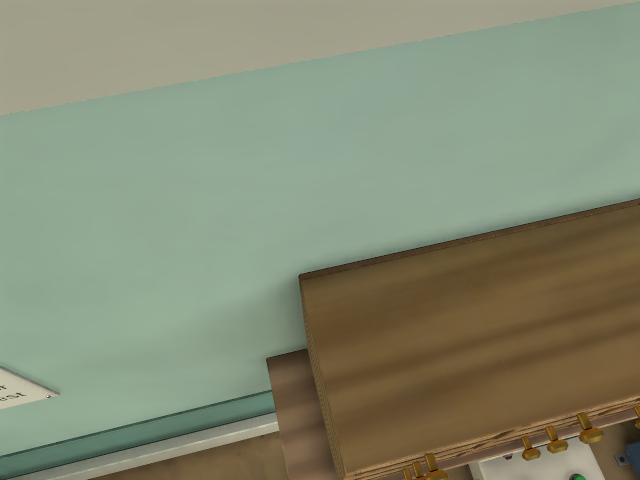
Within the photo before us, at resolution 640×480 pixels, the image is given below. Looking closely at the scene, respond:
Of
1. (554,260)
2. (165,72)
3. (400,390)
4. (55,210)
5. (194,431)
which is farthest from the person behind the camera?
(194,431)

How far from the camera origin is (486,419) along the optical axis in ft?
1.486

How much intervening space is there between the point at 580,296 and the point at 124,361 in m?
0.539

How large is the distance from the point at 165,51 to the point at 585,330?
0.468 metres

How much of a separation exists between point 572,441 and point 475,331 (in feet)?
2.380

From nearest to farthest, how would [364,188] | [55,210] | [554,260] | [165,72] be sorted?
[165,72] < [55,210] < [364,188] < [554,260]

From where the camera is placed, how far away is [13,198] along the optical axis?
32.9 cm

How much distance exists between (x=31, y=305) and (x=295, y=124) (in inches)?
12.16

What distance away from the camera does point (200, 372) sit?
74.0cm

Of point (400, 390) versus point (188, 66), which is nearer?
point (188, 66)

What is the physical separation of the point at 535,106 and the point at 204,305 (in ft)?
1.234

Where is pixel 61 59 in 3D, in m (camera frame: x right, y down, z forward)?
(-0.102, -0.071, 0.196)

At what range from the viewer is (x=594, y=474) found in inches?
39.21

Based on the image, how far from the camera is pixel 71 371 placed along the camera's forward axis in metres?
0.615

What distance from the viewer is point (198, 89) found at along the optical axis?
11.31 inches

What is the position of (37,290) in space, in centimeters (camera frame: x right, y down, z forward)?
(-24.8, 4.4, 43.4)

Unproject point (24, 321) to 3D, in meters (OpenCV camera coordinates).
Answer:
(-0.284, 0.078, 0.477)

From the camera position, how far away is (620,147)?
46.0cm

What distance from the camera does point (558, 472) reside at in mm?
999

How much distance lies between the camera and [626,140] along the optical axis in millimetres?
452

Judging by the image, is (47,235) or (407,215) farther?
(407,215)

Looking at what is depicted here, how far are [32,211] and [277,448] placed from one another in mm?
912

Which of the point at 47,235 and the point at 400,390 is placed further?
the point at 400,390
